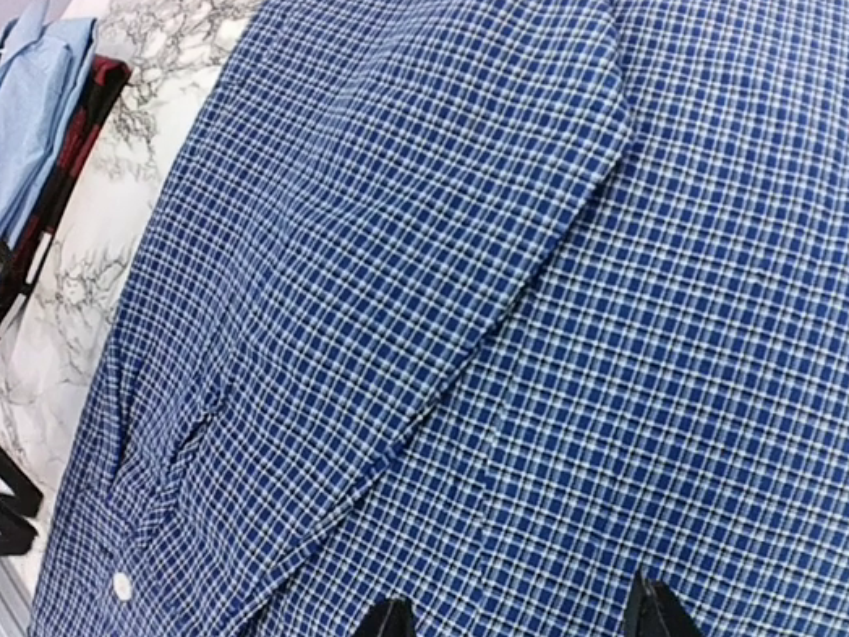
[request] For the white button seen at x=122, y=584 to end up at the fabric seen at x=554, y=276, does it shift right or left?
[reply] right
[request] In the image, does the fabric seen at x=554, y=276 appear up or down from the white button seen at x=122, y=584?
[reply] up
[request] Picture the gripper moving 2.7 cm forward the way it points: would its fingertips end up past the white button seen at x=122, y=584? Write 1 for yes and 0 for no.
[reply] 0
